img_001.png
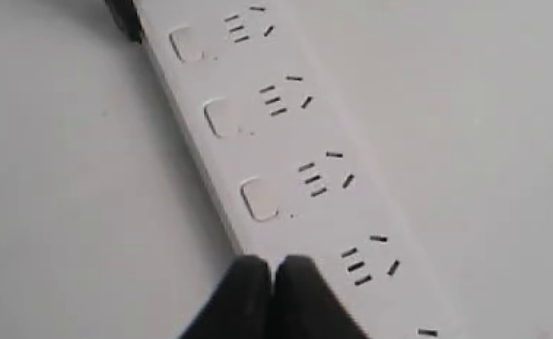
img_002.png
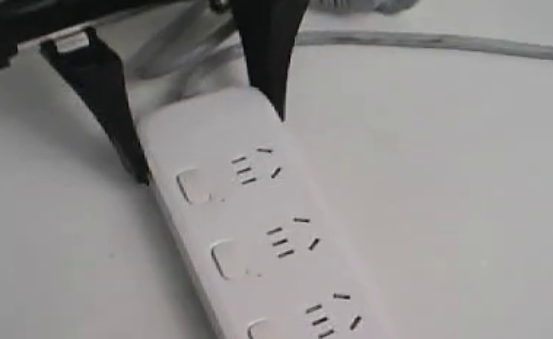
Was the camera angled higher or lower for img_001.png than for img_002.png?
lower
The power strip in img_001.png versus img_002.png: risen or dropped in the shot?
risen
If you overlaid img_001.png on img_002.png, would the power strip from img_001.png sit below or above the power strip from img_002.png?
above
